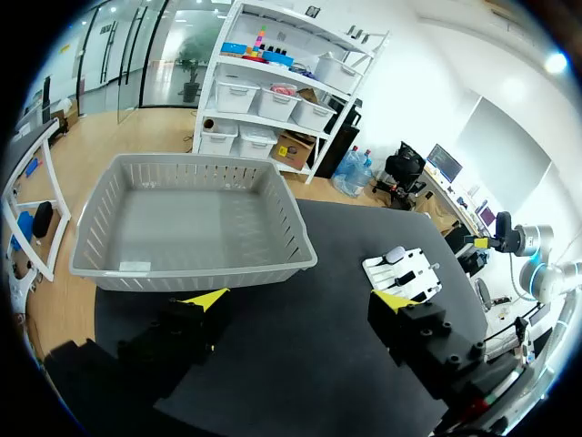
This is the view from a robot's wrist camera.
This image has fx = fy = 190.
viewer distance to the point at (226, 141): 135.5 centimetres
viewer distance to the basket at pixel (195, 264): 26.1 centimetres
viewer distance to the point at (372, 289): 36.0 centimetres
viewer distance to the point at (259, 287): 27.5 centimetres
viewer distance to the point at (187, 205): 31.9 centimetres
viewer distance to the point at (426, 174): 214.5 centimetres
